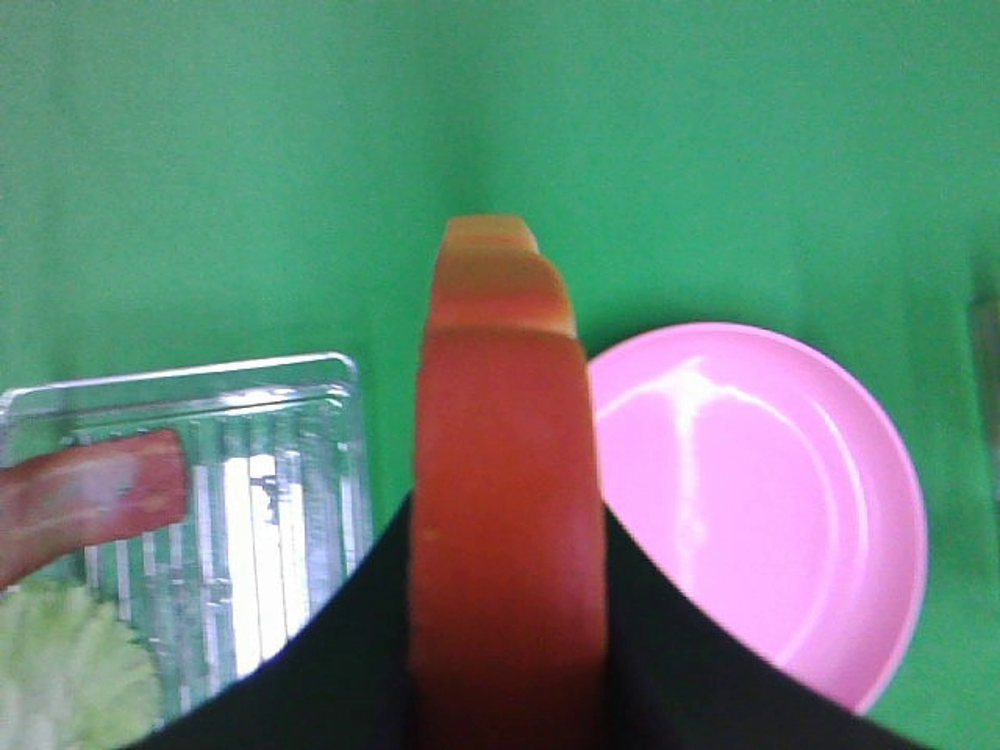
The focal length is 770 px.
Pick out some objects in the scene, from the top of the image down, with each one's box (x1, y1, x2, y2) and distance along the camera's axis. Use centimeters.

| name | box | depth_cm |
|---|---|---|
| pink plate | [589, 323, 927, 712] | 38.7 |
| green lettuce | [0, 580, 162, 750] | 31.3 |

